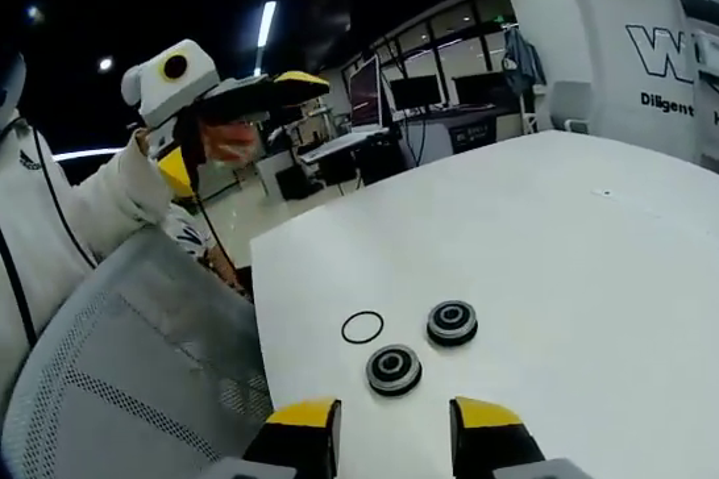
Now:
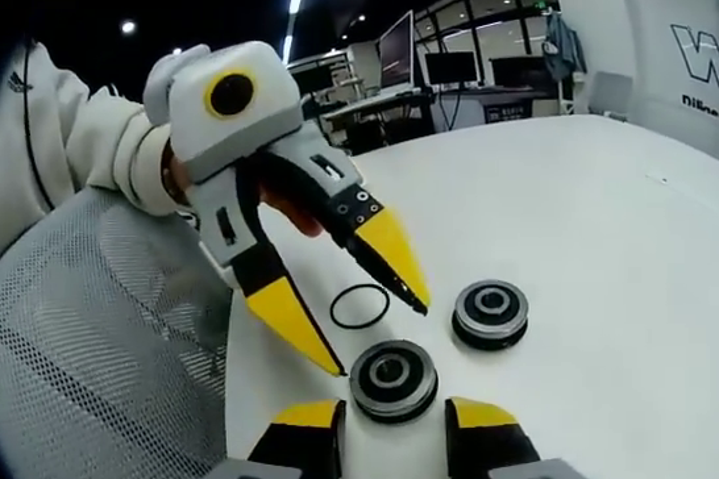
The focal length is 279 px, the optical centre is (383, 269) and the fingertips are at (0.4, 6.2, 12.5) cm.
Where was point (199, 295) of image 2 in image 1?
[229, 329]
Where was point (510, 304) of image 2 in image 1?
[464, 316]
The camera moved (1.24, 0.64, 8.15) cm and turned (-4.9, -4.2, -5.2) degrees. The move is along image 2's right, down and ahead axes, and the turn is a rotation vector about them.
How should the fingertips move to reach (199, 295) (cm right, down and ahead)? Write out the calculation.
Same point in image 1: (229, 329)
Lens distortion: too large to triangulate
Depth by eye ≈ 22.7 cm
Right of the camera ≈ -17.8 cm
Down from the camera ≈ 2.5 cm
Offset = (right, down, depth) - fingertips = (-17.8, 2.5, 22.7) - (0.4, 6.2, 12.5) = (-18.2, -3.7, 10.2) cm
Between the fingers? no
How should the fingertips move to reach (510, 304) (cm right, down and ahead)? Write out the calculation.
Same point in image 1: (464, 316)
Lens distortion: too large to triangulate
Depth by eye ≈ 14.0 cm
Right of the camera ≈ 6.9 cm
Down from the camera ≈ 1.9 cm
Offset = (right, down, depth) - fingertips = (6.9, 1.9, 14.0) - (0.4, 6.2, 12.5) = (6.5, -4.3, 1.5) cm
Between the fingers? no
